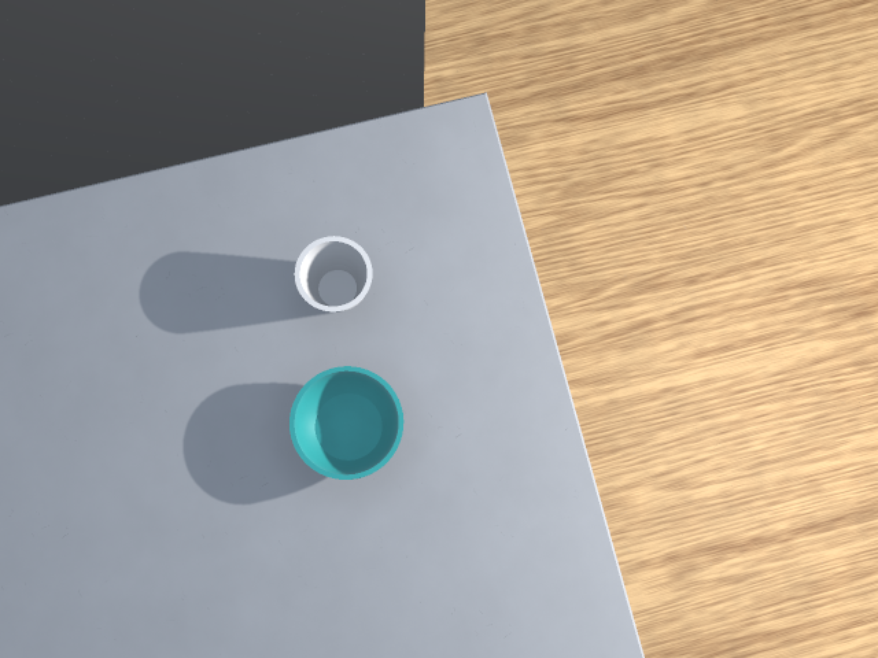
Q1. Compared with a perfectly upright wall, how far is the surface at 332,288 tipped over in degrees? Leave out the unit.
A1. 90

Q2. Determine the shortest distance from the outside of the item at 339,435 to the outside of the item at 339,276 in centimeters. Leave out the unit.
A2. 4.4

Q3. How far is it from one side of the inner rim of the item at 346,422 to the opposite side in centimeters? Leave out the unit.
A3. 8.4

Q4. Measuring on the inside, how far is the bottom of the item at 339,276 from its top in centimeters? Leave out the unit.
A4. 5.2

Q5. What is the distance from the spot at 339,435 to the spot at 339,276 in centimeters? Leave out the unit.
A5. 13.7

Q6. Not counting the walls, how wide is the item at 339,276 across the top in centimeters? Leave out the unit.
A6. 5.4

